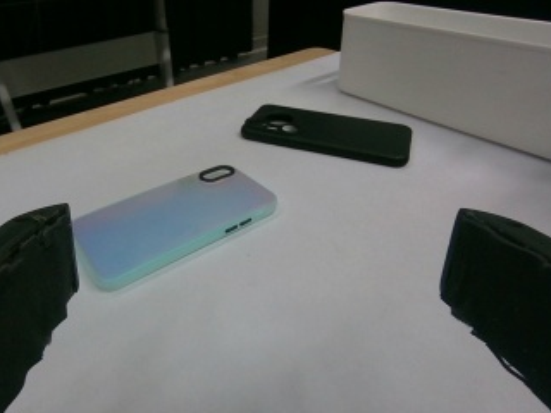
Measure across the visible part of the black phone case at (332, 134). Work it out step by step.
Actual size ≈ 16.3 cm
Edge pixels: (246, 120), (411, 148)
Size in pixels = sqrt((411 - 246)^2 + (148 - 120)^2) = 167 px
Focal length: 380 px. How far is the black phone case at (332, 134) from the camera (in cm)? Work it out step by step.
Depth = focal length * actual size / size in pixels = 380 * 16.3 / 167 = 37.1 cm
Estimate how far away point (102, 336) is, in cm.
20.8
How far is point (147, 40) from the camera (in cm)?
175.1
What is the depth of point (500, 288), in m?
0.072
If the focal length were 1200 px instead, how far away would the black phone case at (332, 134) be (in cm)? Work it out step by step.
Depth = focal length * actual size / size in pixels = 1200 * 16.3 / 167 = 117.1 cm
